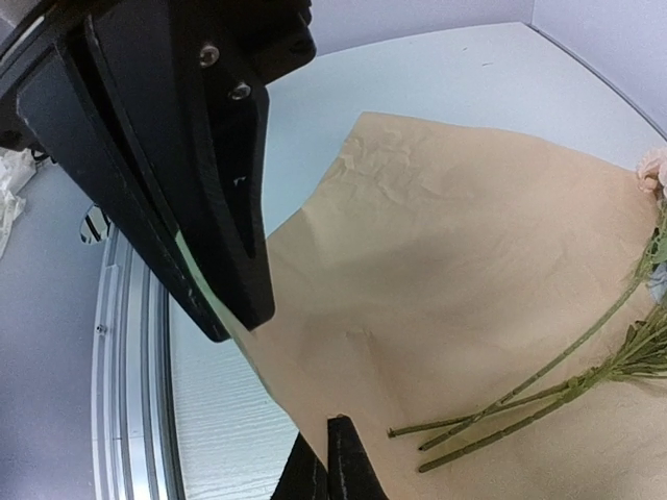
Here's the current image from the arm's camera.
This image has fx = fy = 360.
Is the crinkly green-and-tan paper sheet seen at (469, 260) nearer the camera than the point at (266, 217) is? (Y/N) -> Y
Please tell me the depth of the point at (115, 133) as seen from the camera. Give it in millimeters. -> 66 millimeters
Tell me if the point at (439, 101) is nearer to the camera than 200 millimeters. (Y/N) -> N
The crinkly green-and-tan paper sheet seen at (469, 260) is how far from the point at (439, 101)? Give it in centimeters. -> 25.7 centimeters
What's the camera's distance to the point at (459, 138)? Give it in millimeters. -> 403 millimeters
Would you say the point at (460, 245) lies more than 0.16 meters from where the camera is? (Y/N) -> Y
